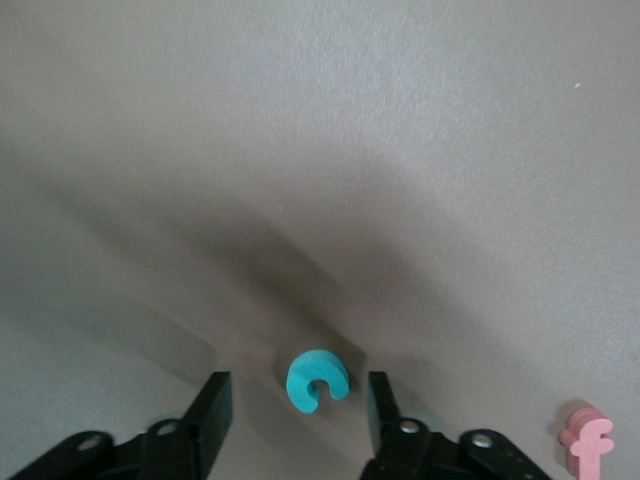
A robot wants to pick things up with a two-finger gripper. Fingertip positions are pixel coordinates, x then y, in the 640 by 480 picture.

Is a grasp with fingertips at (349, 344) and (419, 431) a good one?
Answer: No

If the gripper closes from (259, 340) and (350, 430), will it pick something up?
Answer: Yes

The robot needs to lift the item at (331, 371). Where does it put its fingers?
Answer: [[259, 371], [374, 381]]

